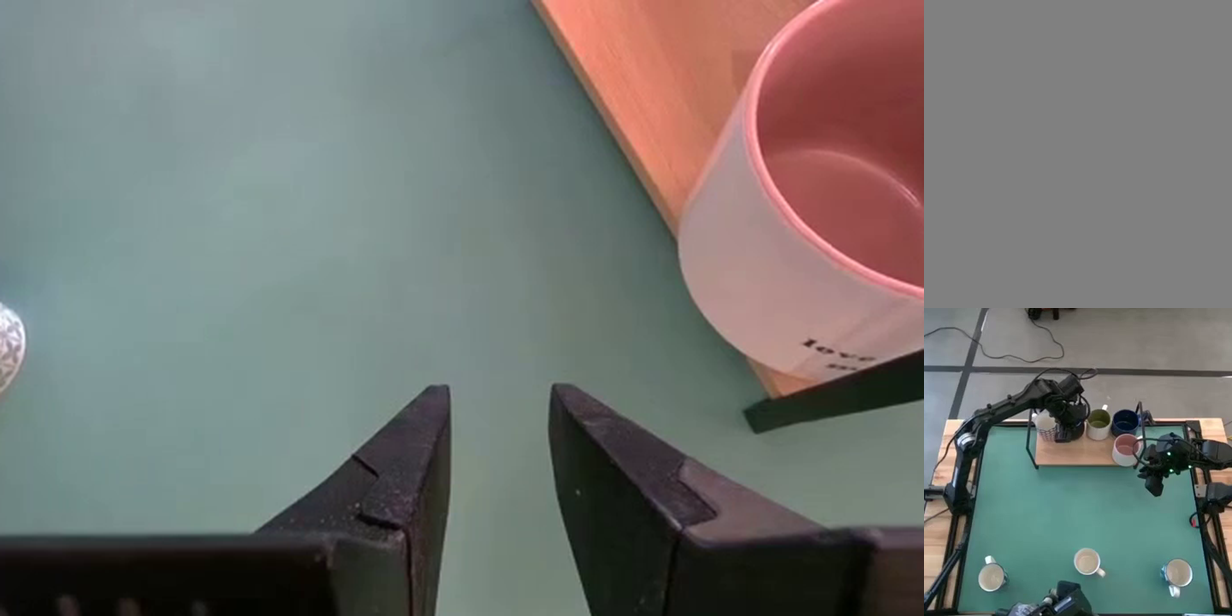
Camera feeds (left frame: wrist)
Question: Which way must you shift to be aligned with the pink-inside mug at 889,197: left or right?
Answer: right

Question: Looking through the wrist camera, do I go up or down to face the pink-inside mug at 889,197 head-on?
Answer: up

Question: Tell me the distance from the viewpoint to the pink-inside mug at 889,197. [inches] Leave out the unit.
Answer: 8.5

